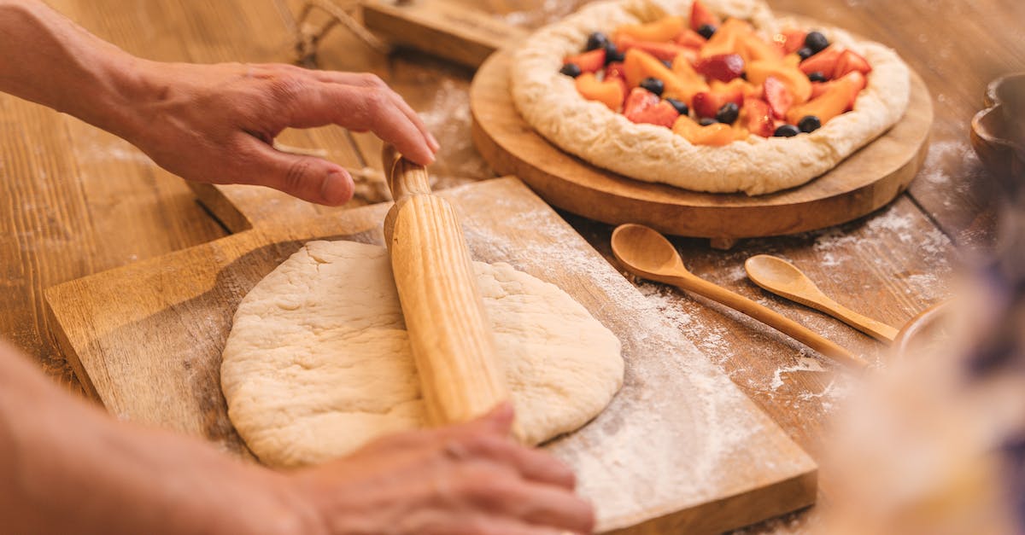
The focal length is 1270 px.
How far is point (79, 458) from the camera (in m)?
0.570
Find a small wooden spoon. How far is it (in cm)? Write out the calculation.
Position in the image: (673, 273)
Endpoints: (612, 235), (864, 367)
Size in pixels = sqrt((864 - 612)^2 + (367 - 235)^2) = 284 px
Actual size: about 20.4 cm
Depth = focal length * actual size / size in pixels = 1270 * 20.4 / 284 = 91.2 cm
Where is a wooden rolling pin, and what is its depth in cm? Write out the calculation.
Position in the image: (441, 299)
Endpoints: (394, 148), (471, 418)
Size in pixels = sqrt((471 - 394)^2 + (418 - 148)^2) = 281 px
Actual size: about 16.9 cm
Depth = focal length * actual size / size in pixels = 1270 * 16.9 / 281 = 76.4 cm
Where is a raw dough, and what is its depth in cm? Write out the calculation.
Position in the image: (365, 361)
Endpoints: (224, 361), (617, 348)
Size in pixels = sqrt((617 - 224)^2 + (361 - 348)^2) = 393 px
Actual size: about 24.2 cm
Depth = focal length * actual size / size in pixels = 1270 * 24.2 / 393 = 78.2 cm
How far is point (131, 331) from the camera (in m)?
0.819
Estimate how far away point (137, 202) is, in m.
1.039
